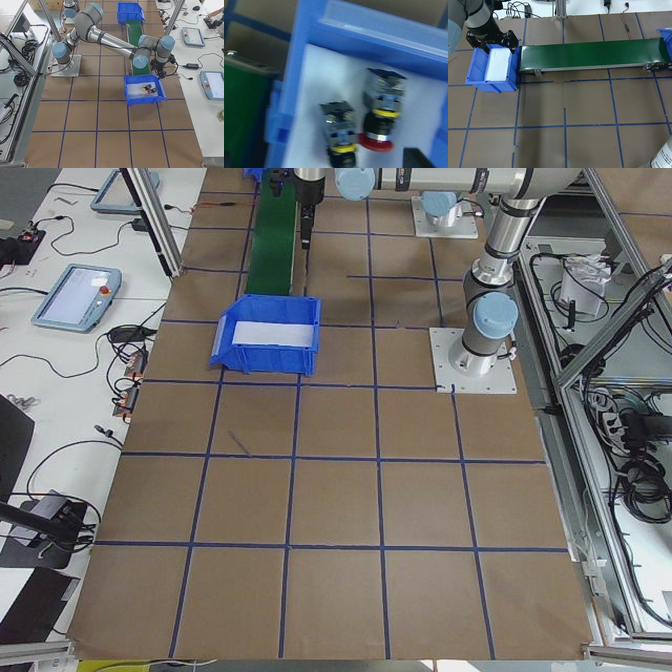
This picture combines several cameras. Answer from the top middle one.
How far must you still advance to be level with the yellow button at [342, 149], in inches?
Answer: 4.2 inches.
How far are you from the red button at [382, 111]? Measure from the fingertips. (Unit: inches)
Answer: 5.6 inches.
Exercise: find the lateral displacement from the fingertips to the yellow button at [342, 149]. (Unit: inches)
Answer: Right 1.4 inches.
